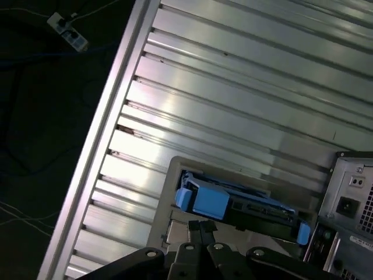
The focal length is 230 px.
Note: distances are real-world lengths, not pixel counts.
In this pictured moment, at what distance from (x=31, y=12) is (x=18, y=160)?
30.21 inches

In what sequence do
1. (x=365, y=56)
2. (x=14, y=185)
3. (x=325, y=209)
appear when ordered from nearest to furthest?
(x=325, y=209) < (x=365, y=56) < (x=14, y=185)

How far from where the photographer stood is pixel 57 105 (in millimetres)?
1169

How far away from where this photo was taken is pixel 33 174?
1.159 meters

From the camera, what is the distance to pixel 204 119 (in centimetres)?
35.6

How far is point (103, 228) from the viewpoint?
0.348 meters

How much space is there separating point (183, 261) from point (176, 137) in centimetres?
26.4

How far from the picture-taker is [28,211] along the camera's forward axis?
1158 millimetres

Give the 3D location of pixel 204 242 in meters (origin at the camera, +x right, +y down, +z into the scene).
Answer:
(0.011, 0.057, 0.131)

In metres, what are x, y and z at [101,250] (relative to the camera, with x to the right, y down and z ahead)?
(-0.126, 0.163, 0.347)

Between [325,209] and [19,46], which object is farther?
[19,46]

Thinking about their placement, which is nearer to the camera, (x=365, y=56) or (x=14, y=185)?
(x=365, y=56)

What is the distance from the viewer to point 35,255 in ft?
3.793

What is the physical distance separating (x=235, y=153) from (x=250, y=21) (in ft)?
0.688

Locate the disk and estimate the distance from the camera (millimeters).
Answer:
(245, 205), 196 millimeters

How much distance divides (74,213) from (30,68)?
1.134 m

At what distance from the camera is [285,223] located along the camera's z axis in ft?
0.641

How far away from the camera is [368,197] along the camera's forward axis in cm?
28.7
